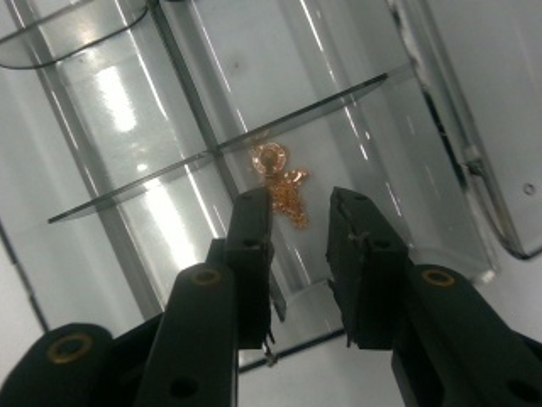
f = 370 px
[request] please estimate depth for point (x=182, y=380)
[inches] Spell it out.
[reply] Two inches.
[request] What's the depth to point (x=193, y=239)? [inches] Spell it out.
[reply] Six inches.
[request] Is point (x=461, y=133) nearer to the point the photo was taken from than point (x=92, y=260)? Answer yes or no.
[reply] Yes.
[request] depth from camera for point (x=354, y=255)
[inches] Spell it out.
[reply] Three inches.
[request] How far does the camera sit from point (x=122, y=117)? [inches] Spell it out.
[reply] Five inches.
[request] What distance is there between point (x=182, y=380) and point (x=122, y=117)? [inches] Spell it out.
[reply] Four inches.
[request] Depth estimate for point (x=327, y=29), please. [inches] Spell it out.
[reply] Five inches.
